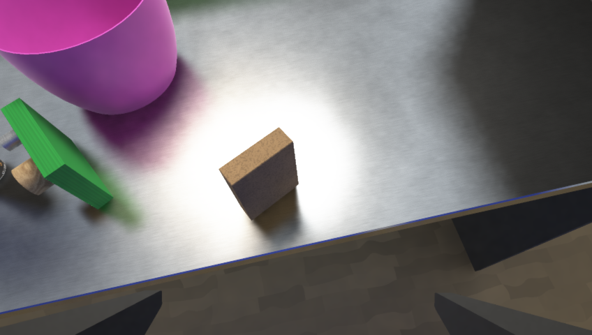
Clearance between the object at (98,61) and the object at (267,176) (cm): 23.4
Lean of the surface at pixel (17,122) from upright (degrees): 90
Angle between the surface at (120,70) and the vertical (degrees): 4
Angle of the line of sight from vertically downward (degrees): 28
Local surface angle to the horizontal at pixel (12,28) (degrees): 86
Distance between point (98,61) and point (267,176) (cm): 27.9
